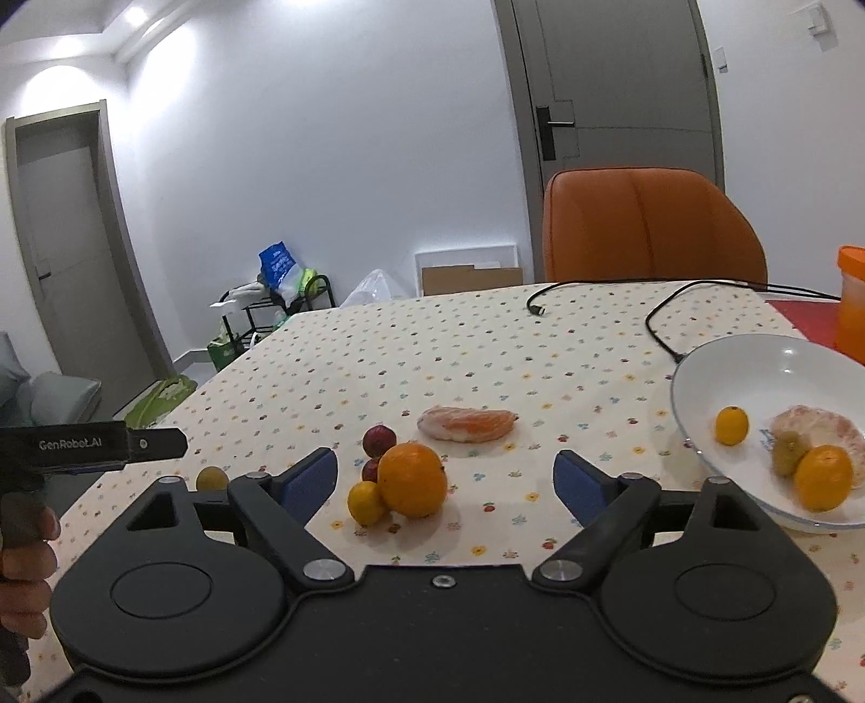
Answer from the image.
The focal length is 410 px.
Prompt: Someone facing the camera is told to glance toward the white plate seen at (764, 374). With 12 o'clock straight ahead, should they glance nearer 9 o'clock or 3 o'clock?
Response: 9 o'clock

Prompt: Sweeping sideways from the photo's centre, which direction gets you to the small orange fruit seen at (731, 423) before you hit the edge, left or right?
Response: right

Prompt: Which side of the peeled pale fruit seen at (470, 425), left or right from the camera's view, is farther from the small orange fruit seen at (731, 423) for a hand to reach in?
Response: left

